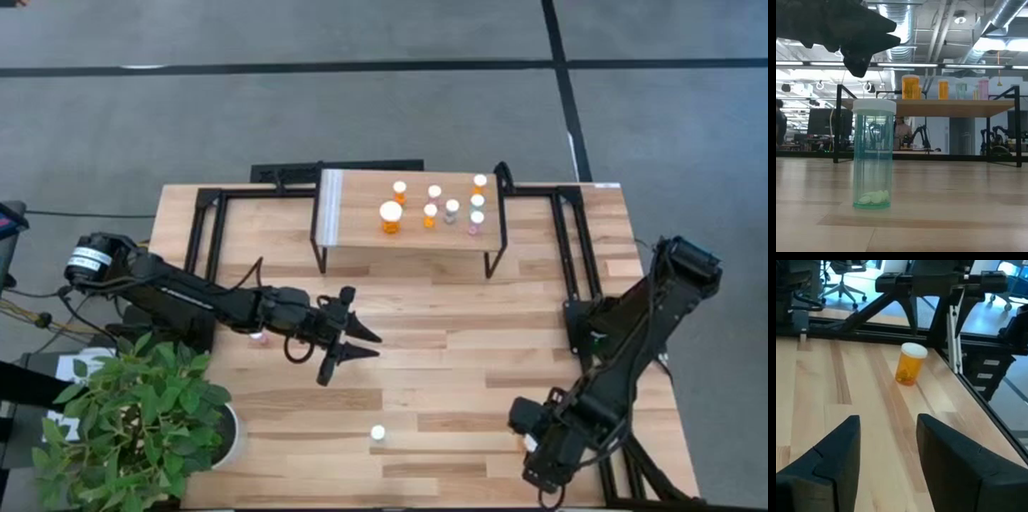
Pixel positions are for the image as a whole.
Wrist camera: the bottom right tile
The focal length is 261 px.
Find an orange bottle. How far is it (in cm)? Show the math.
Location: (910, 363)
Edge pixels: (907, 384), (915, 343)
Apparent size = √((915 - 907)² + (384 - 343)²) = 42 px
True size ≈ 7.4 cm
Distance from the camera = focal length × true size / apparent size = 261 × 7.4 / 42 = 46.0 cm
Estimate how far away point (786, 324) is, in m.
0.534
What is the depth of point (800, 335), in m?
0.528
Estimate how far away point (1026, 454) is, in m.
0.374
